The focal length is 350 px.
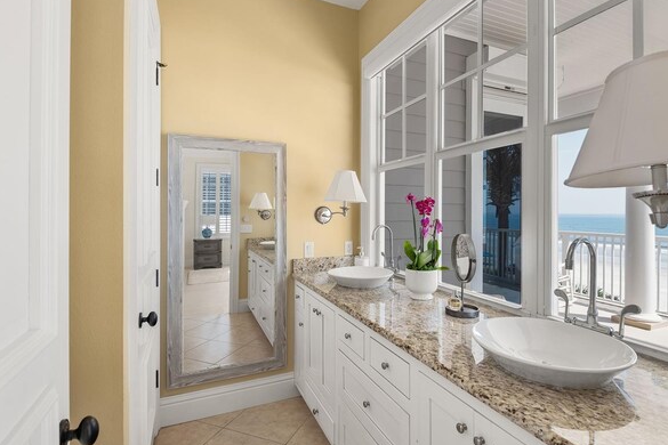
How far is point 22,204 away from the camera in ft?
1.94

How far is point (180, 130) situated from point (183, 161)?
8.0 inches

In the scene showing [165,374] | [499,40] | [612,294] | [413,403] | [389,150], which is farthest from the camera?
[389,150]

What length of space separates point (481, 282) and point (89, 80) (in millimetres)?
2135

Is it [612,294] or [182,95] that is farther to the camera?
[182,95]

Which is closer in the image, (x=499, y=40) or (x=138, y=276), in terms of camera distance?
(x=138, y=276)

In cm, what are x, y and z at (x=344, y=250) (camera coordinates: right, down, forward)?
(9, 22, 280)

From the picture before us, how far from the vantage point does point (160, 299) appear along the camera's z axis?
225 cm

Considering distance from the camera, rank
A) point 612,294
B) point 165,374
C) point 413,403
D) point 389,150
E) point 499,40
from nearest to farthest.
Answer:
point 413,403 → point 612,294 → point 499,40 → point 165,374 → point 389,150

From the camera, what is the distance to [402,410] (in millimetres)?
1276

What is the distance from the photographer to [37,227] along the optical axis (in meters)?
0.63

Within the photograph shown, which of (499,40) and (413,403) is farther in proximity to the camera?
(499,40)

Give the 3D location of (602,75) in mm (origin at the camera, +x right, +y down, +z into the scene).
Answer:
(1056, -577, 1327)

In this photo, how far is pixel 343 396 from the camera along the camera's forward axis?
1777 millimetres

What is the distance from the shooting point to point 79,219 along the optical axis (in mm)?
926

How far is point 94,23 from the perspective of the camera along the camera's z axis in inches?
36.6

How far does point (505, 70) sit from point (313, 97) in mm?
1416

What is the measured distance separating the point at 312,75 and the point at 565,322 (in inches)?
91.2

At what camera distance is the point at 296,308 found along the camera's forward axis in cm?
256

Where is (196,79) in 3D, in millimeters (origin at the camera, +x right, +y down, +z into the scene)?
(-918, -965, 2340)

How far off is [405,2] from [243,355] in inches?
104

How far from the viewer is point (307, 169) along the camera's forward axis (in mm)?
2666

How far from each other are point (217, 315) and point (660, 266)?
240 centimetres
